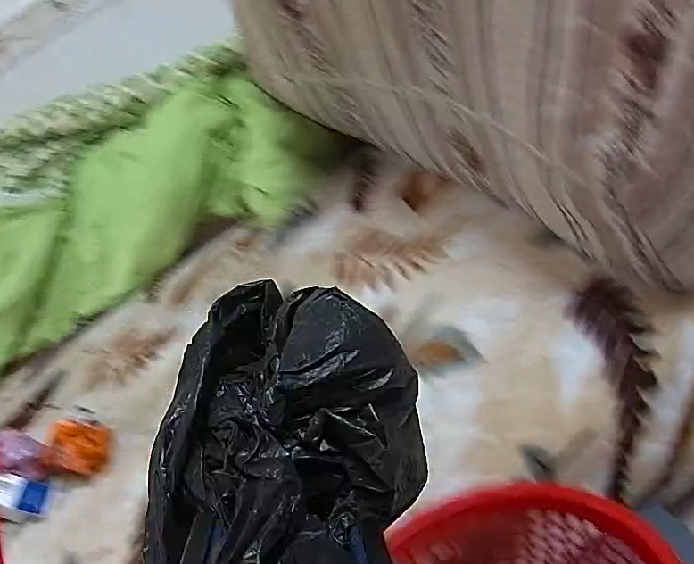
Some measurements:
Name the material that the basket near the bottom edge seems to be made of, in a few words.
Plastic
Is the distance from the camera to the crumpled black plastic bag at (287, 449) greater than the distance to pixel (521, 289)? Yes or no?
No.
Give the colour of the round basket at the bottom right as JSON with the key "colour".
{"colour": "red"}
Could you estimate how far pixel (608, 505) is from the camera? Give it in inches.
Approximately 10 in.
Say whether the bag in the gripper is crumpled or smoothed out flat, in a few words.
Crumpled
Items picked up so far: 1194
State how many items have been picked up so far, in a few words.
1194 items
